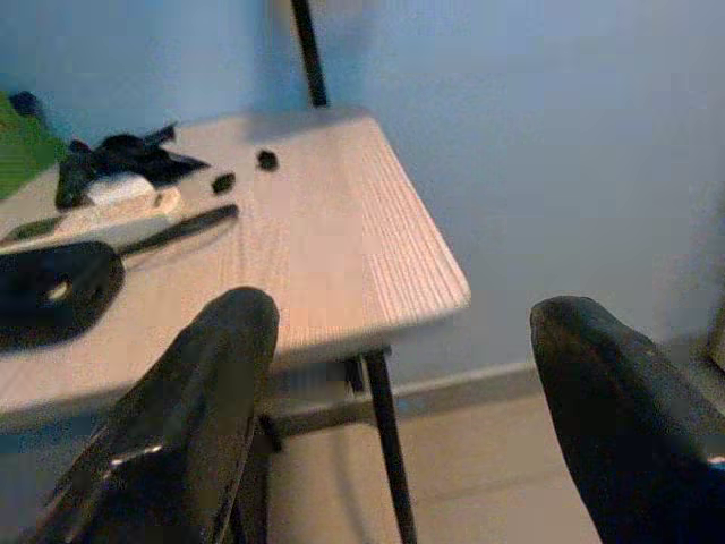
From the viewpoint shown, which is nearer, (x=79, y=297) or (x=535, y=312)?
(x=535, y=312)

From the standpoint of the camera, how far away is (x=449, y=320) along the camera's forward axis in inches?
9.11

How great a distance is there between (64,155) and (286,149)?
0.32 metres

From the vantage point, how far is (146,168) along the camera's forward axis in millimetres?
434

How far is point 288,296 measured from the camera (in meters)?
0.26

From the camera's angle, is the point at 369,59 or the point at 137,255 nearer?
the point at 137,255

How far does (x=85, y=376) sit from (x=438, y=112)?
54.8 cm

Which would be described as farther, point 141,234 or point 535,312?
point 141,234

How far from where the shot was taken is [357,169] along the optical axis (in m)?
0.41

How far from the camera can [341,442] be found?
95.3 centimetres

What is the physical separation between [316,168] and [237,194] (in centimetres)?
7.6

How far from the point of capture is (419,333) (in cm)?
23.0

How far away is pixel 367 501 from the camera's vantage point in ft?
2.85

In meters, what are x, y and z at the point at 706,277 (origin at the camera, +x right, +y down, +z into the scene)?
(0.680, 0.012, 0.918)

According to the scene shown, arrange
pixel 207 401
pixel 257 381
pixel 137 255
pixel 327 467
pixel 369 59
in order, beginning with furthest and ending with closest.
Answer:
pixel 327 467
pixel 369 59
pixel 137 255
pixel 257 381
pixel 207 401

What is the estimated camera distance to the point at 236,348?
75 mm

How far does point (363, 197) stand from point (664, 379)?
0.986ft

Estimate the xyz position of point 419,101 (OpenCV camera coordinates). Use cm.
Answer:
(7.2, -23.0, 62.5)

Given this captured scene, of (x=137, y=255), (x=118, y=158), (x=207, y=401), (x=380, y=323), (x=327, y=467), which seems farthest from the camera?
(x=327, y=467)

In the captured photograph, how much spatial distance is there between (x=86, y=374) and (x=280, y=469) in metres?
0.78

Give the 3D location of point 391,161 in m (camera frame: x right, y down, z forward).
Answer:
(0.022, -0.097, 0.411)

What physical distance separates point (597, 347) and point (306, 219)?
278 millimetres

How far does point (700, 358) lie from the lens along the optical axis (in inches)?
40.52
